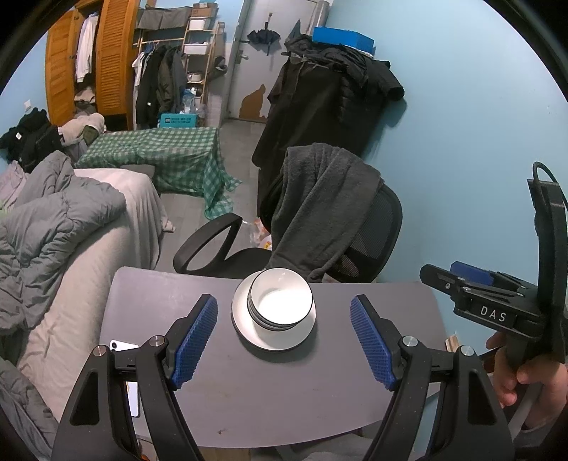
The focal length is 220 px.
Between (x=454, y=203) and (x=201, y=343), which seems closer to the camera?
(x=201, y=343)

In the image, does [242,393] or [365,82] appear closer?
[242,393]

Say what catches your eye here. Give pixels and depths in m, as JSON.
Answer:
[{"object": "grey bench", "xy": [319, 390], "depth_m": 0.356}, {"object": "white plate", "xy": [241, 319], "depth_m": 0.367}, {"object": "office chair", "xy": [373, 227], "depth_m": 0.586}, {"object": "dark robe", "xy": [319, 198], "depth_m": 0.597}]

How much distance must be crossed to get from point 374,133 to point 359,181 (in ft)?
1.902

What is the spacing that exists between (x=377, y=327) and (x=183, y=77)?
6.580 ft

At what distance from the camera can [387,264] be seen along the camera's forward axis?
85.0 cm

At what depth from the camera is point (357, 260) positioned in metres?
0.653

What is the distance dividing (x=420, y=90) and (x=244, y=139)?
6.310 ft

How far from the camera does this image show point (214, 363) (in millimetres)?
345

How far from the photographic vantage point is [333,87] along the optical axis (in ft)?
2.386

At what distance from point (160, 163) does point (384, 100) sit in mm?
1341

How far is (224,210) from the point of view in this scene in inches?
56.47

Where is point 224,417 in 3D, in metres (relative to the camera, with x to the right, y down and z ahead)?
(-0.107, 0.316, 0.283)

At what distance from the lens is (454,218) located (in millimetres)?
527

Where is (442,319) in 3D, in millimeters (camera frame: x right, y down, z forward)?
(510, 256, 538)

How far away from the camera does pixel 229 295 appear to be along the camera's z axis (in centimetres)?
44.0

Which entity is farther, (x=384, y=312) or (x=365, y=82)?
(x=365, y=82)

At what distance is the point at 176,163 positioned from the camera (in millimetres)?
1242
